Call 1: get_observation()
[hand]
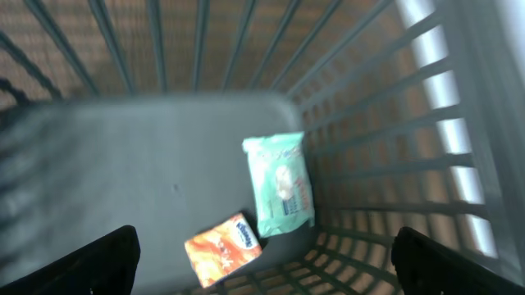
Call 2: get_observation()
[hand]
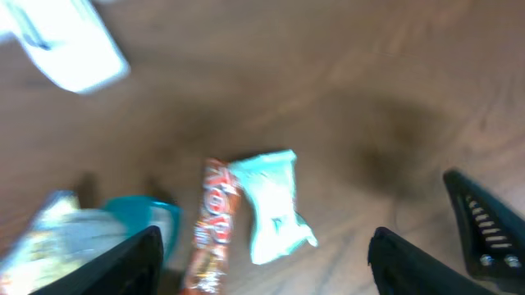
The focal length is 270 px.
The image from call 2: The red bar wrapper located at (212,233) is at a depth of 320 millimetres.
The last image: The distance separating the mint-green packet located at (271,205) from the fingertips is 224 millimetres.
